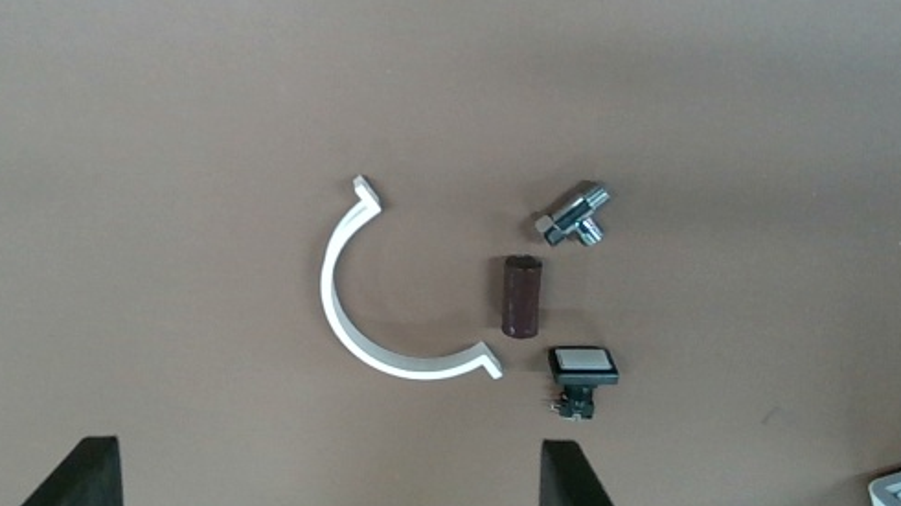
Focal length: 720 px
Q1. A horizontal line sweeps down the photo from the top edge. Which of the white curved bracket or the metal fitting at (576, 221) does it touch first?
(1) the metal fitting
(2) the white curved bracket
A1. (1)

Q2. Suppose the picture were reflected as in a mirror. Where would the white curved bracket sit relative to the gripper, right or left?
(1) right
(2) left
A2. (2)

